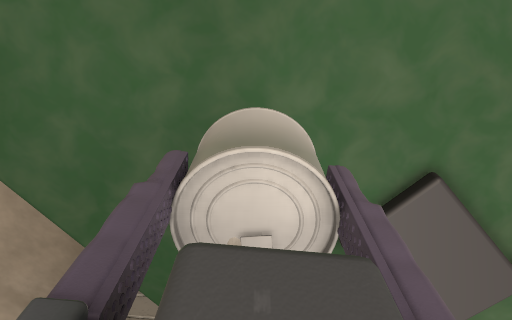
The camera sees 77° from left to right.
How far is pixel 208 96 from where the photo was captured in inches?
13.45

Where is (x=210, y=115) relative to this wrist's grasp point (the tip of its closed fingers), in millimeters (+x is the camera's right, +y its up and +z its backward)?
(-50, 55, -181)

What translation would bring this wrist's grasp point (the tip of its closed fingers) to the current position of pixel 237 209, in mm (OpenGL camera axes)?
(-9, -15, 30)

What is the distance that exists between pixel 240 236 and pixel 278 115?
71mm

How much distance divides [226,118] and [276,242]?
0.074 meters

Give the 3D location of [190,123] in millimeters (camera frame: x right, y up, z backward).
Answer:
(-72, 40, -354)

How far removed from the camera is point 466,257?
396 millimetres

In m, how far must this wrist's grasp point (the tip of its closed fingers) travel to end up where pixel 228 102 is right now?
0.191

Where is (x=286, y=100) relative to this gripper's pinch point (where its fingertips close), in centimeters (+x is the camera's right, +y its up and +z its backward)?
(3.2, 7.0, -17.4)

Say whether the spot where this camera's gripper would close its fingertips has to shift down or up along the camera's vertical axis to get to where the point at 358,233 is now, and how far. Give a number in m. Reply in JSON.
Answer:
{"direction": "down", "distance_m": 0.020}

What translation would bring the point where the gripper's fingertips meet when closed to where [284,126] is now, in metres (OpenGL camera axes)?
(0.014, 0.023, 0.007)

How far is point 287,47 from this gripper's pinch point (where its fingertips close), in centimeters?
19.6

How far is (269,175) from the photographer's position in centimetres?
13.2

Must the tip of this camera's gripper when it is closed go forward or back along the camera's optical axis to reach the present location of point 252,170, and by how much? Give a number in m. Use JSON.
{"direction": "back", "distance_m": 0.037}

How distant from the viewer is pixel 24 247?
1320 mm

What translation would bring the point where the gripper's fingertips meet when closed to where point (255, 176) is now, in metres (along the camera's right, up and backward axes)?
(-0.001, 0.000, 0.036)

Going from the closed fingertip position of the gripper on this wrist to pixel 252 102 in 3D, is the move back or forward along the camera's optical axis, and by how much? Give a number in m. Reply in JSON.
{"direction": "forward", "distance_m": 0.175}

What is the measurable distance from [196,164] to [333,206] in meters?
0.061

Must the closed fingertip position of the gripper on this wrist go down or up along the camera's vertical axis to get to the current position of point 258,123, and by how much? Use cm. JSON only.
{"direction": "up", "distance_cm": 2.4}

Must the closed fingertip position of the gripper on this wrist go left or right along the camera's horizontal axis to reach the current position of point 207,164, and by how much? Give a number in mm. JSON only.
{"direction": "left", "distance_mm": 20}
